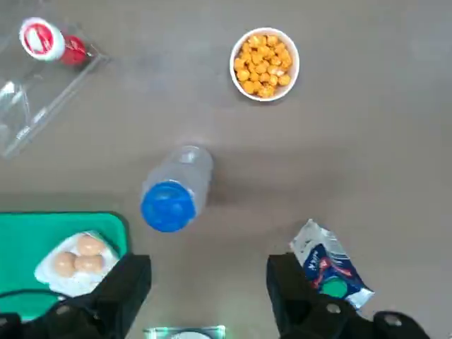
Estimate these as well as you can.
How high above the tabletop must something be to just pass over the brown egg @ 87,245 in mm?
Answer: approx. 26mm
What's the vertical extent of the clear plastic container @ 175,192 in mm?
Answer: approx. 248mm
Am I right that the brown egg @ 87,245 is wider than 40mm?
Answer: yes
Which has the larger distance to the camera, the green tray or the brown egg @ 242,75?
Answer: the green tray
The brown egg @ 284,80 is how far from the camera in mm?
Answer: approx. 470mm
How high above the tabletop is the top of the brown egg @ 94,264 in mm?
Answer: approx. 28mm
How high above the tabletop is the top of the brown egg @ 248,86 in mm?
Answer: approx. 60mm
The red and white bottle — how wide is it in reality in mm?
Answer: approx. 49mm
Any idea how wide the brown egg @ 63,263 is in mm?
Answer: approx. 45mm
